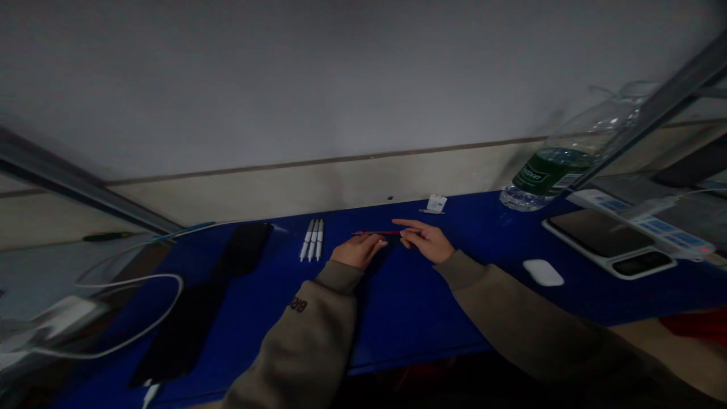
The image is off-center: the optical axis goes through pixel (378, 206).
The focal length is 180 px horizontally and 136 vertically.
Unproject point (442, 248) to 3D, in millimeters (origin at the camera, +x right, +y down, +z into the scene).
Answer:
(111, 96, 322)

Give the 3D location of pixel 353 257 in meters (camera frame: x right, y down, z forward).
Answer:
(-0.043, 0.113, 0.314)

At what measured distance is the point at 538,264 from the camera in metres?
0.347

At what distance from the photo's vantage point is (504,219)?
519 mm

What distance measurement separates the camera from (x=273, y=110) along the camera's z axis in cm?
36.0

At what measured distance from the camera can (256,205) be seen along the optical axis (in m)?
0.481

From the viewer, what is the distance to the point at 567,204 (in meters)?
0.499

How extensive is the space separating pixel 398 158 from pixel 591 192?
0.531 meters

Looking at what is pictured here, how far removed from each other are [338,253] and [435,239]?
0.179 m

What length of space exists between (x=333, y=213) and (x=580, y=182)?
742mm

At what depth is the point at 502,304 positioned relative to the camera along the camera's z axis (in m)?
0.268

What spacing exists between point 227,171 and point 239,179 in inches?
2.38

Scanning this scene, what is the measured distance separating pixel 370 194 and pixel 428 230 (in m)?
0.207

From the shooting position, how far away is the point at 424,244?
1.054 ft

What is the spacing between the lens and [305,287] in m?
0.289

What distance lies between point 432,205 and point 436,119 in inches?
9.85

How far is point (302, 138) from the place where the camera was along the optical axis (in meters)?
0.368

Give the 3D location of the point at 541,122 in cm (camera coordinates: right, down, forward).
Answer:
(33.5, -23.0, 38.1)
